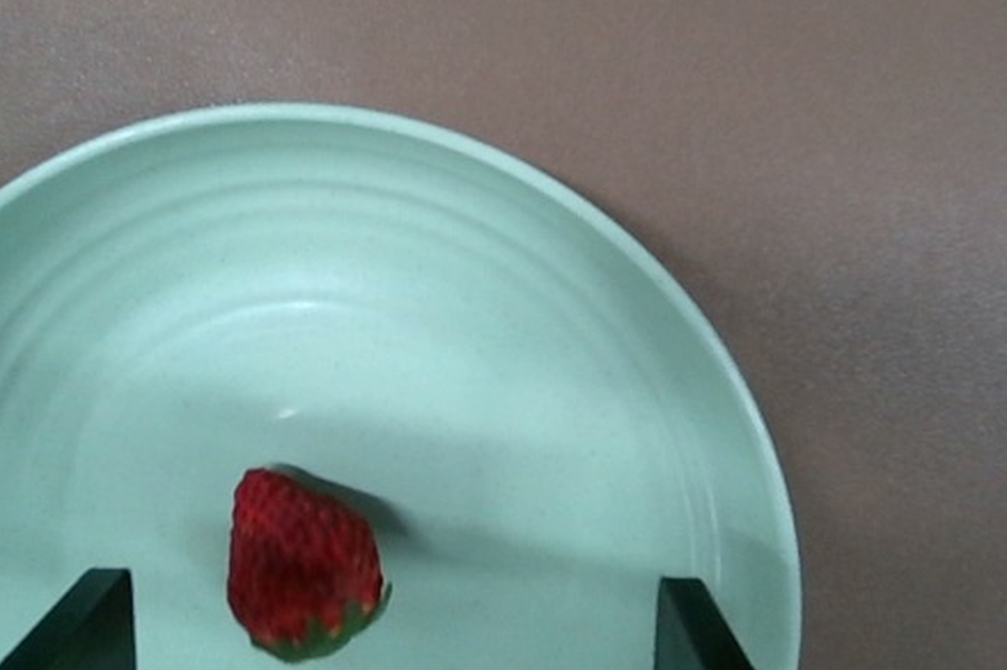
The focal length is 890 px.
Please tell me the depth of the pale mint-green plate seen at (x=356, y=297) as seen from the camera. ~188 mm
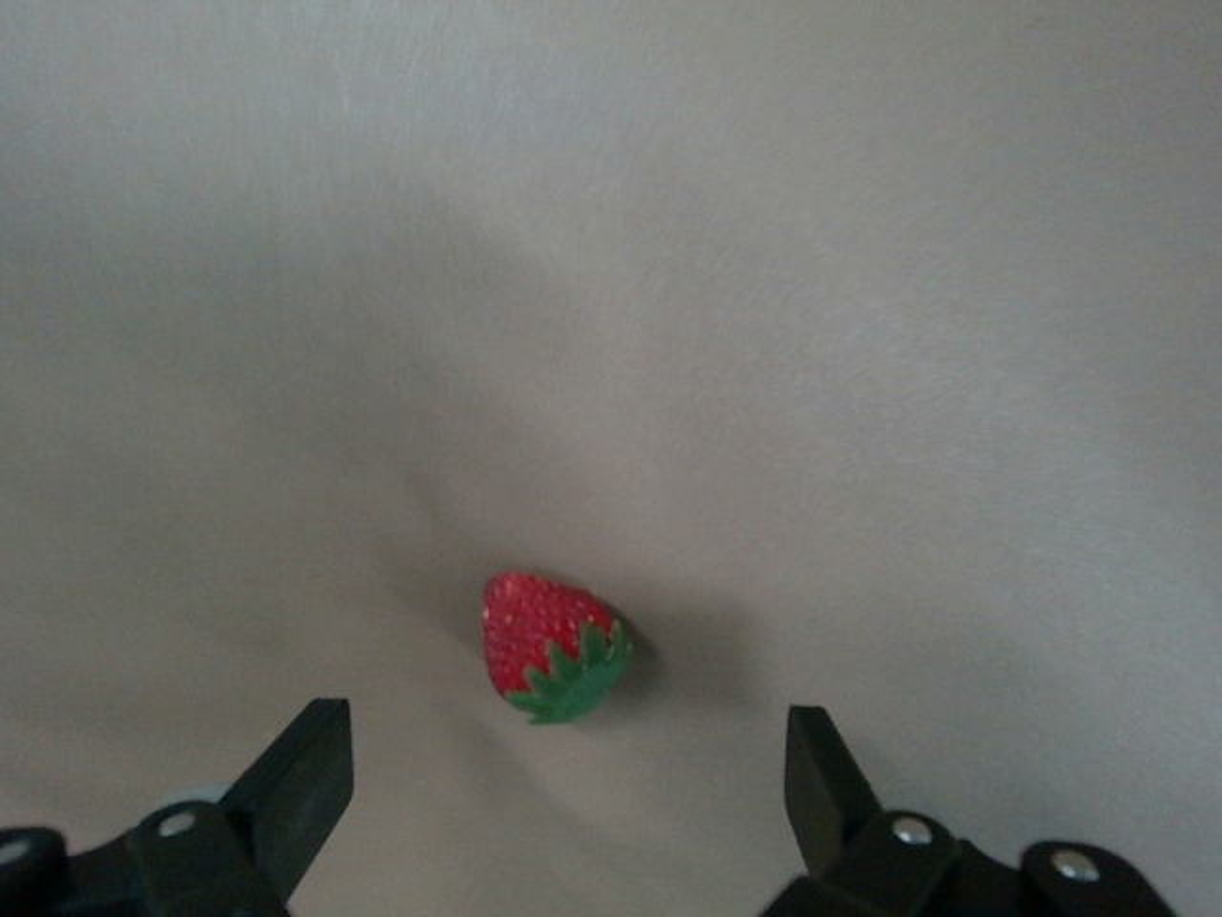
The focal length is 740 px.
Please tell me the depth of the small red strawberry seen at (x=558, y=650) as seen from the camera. ~159 mm
